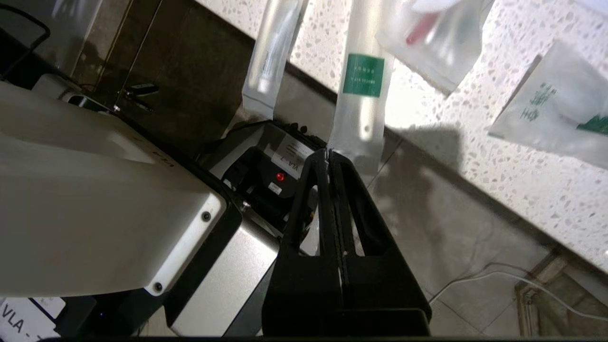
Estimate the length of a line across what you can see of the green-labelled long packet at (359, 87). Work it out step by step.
Physical size: about 3.6 cm
Edges: (340, 84), (387, 92)
Apparent size = sqrt((387 - 340)^2 + (92 - 84)^2) = 48 px
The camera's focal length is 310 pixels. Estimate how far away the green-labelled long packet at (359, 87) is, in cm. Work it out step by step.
Depth = focal length * physical size / apparent size = 310 * 3.6 / 48 = 23.2 cm
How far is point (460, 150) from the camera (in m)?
0.224
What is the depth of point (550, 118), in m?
0.188
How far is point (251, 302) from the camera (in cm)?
32.1
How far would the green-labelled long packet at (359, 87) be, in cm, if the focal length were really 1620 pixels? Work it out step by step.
Depth = focal length * physical size / apparent size = 1620 * 3.6 / 48 = 121.5 cm
